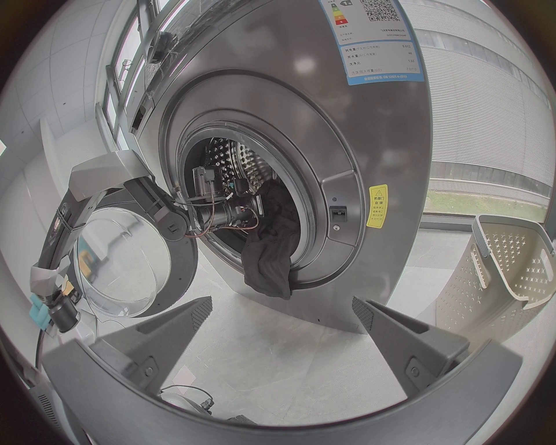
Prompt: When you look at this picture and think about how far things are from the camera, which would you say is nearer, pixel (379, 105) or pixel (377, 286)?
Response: pixel (379, 105)

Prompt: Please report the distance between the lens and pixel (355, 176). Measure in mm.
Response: approximately 141 mm

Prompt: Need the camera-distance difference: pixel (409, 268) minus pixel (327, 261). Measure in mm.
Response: approximately 254 mm

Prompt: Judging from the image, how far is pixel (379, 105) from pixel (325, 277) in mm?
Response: approximately 275 mm

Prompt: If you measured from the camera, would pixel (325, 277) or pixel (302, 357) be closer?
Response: pixel (325, 277)

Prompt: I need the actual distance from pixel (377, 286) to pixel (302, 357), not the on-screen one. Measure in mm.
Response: approximately 380 mm

